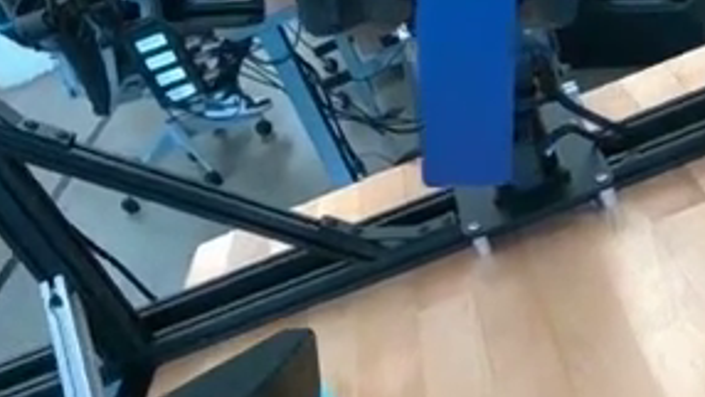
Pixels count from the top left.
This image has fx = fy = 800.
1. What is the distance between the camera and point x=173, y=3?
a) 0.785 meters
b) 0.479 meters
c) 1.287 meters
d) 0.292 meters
d)
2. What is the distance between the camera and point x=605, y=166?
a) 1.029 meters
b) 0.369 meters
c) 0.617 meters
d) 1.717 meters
c)
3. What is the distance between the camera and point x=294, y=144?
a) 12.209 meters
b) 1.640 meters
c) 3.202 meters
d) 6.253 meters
c)
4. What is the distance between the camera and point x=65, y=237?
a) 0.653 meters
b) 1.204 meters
a)
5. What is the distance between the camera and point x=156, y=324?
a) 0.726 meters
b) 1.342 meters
a)
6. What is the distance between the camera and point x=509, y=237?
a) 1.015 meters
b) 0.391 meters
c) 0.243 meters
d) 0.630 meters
d)
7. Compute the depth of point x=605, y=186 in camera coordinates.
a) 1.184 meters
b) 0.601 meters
b)
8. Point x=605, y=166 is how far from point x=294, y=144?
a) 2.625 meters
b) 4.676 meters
a)
